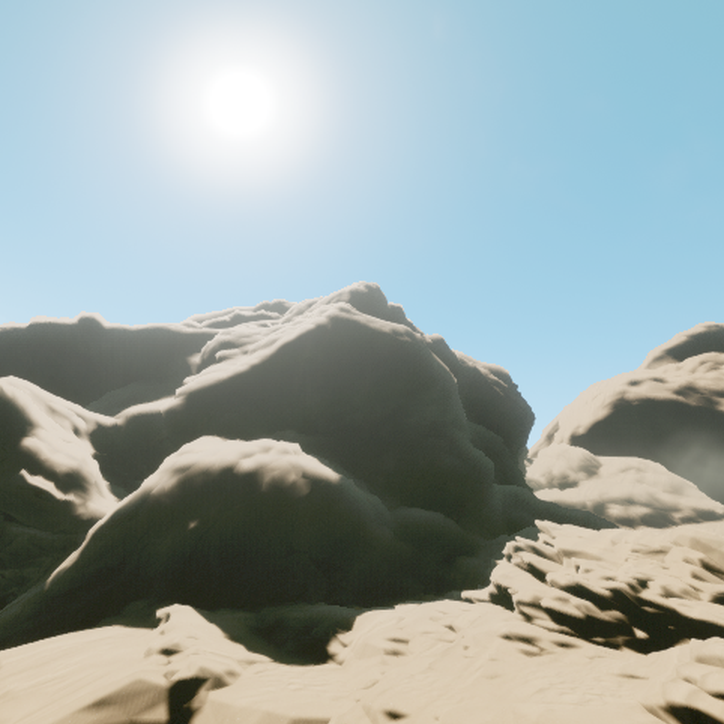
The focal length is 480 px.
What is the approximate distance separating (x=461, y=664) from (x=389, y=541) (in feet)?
40.1

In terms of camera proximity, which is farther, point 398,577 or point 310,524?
point 398,577

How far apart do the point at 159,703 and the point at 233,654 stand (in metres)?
2.76

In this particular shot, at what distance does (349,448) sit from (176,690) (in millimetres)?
21362

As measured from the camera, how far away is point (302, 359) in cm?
3758

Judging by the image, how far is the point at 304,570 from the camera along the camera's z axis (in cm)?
2031

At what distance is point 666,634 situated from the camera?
13.9m

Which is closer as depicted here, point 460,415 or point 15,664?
point 15,664

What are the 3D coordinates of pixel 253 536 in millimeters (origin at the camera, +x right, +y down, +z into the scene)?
(-4348, 6871, 19374)

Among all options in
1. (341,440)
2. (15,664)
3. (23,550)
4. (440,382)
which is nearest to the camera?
(15,664)

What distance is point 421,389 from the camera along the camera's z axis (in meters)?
38.4

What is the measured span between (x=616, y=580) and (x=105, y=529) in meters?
18.7

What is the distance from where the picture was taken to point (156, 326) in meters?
46.0

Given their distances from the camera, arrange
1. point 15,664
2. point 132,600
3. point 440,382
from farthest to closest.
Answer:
point 440,382
point 132,600
point 15,664

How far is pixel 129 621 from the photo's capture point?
54.3ft

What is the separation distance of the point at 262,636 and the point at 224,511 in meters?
5.18

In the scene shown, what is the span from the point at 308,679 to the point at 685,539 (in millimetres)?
12905

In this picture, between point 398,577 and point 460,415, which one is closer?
point 398,577

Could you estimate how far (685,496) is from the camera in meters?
74.0

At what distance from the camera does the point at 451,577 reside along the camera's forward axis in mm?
25033

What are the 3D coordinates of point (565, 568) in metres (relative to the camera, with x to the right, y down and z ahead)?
(7.02, 7.13, 17.68)

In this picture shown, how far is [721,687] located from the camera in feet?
32.1

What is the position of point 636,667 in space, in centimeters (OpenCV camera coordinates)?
(629, 702, 1200)
